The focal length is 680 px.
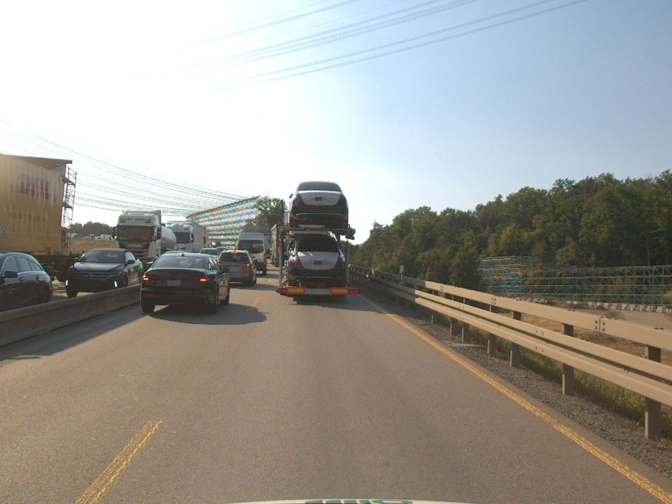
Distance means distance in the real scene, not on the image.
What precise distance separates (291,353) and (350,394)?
296 centimetres

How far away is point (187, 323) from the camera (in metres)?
14.5

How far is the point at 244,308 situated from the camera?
60.9ft

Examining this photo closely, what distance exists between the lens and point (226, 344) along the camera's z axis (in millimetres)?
11296

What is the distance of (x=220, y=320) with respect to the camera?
15317mm

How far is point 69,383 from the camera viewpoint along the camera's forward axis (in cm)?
775

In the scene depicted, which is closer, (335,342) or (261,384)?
(261,384)

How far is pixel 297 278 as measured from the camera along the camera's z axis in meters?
20.8

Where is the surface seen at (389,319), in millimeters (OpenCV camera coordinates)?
(1267, 1528, 16066)

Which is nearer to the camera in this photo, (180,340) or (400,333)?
(180,340)

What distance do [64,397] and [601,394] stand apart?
6.49 meters

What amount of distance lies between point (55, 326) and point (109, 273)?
878 cm

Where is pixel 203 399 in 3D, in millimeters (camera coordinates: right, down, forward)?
(-1380, 1464, 7066)

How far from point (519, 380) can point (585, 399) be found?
0.99 meters

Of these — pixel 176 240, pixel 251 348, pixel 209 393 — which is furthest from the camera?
pixel 176 240

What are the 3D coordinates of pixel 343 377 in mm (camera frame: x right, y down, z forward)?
(95, 1500, 8516)

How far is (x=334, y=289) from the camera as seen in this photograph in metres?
20.8

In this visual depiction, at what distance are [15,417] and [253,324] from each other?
8.46m

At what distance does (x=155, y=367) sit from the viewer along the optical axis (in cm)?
889

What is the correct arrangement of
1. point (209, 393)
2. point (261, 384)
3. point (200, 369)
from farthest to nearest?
point (200, 369), point (261, 384), point (209, 393)

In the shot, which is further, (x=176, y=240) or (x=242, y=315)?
(x=176, y=240)

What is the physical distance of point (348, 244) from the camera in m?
24.5

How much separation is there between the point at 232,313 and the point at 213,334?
451 centimetres
